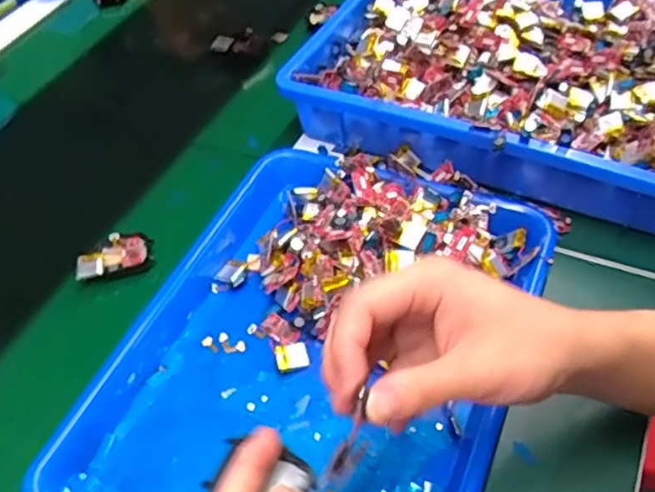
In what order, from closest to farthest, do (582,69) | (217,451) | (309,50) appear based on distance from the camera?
(217,451)
(582,69)
(309,50)

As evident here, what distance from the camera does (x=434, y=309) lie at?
0.276 metres

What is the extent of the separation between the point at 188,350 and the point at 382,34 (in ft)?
1.108

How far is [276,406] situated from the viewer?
0.390 metres

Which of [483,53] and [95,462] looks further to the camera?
[483,53]

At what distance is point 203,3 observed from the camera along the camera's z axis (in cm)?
129.8

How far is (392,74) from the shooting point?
0.534 m

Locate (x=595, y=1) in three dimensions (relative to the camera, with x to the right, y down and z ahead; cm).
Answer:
(25.1, -22.5, 56.7)

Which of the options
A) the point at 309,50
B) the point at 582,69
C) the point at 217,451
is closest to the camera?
the point at 217,451

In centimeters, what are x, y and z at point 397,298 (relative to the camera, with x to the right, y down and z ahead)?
(3.3, 2.5, 27.3)

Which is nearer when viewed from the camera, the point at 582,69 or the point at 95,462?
the point at 95,462

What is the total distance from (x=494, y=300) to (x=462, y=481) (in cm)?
13.5

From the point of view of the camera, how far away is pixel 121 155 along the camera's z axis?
166.7 cm

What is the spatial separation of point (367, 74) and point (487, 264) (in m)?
0.220

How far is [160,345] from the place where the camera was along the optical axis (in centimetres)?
43.3

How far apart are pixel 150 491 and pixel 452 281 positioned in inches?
8.94

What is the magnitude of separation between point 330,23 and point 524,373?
1.466 feet

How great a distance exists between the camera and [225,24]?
1.341 meters

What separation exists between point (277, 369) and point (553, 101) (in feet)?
1.027

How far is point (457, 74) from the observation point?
54.2 cm

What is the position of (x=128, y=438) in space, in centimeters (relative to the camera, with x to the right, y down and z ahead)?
(-12.6, 12.5, 38.9)

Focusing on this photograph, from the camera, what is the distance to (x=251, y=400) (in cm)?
39.5
